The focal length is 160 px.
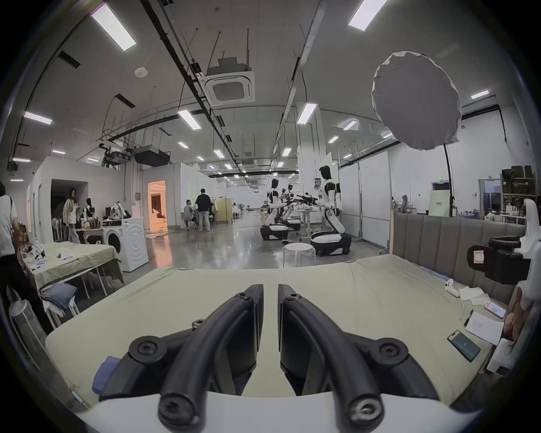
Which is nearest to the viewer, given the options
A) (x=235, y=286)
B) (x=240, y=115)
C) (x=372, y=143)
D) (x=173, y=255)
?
(x=235, y=286)

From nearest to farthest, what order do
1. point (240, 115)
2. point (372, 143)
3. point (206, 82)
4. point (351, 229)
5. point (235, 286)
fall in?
point (235, 286) → point (206, 82) → point (351, 229) → point (240, 115) → point (372, 143)

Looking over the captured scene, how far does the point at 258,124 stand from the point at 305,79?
3472mm

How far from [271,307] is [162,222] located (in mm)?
8059

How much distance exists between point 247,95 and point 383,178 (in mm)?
3229

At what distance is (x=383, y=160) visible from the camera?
2332mm

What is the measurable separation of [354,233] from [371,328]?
3690 mm

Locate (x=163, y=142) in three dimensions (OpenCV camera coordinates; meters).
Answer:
(-5.816, -4.031, 6.799)

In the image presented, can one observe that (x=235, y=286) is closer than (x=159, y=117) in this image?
Yes

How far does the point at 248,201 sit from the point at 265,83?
17.613 ft

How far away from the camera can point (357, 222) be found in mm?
3519

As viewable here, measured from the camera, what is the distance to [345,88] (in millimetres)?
4215

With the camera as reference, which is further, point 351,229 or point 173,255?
point 351,229

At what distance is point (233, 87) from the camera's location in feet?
7.92

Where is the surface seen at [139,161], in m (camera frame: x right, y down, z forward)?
(-5.661, -2.402, 5.084)

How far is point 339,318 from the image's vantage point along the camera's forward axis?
20.24 inches

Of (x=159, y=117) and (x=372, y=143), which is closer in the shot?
(x=159, y=117)

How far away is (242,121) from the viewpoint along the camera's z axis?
675.4cm

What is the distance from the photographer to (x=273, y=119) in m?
6.64

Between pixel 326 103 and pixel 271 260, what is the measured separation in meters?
6.69

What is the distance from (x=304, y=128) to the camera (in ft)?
19.72

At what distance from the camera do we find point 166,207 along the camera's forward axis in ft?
21.48

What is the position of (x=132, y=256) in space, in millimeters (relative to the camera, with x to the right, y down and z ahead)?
(-2219, 637, 1885)
